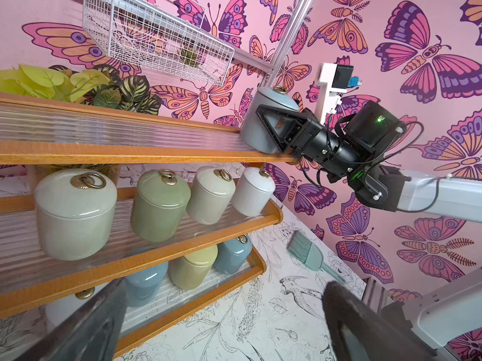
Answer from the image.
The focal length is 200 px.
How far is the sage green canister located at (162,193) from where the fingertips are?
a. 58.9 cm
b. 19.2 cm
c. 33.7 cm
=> b.
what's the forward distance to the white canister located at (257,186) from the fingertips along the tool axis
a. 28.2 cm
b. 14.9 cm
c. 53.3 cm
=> a.
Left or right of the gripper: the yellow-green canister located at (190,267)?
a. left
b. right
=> a.
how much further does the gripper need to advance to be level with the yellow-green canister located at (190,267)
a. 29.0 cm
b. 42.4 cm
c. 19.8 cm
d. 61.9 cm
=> c.
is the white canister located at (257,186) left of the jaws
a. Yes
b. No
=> b.
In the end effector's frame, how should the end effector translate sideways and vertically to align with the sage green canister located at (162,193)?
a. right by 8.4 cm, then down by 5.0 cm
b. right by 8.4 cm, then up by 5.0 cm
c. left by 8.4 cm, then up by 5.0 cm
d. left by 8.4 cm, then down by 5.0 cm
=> d.
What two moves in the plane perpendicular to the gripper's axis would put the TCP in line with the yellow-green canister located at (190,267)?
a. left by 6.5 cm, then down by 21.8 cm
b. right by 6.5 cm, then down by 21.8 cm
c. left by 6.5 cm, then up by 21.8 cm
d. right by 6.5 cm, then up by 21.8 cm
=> a.
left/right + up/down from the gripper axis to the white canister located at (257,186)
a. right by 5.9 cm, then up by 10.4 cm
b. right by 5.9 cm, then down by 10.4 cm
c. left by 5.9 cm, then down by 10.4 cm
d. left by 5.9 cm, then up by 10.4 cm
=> b.
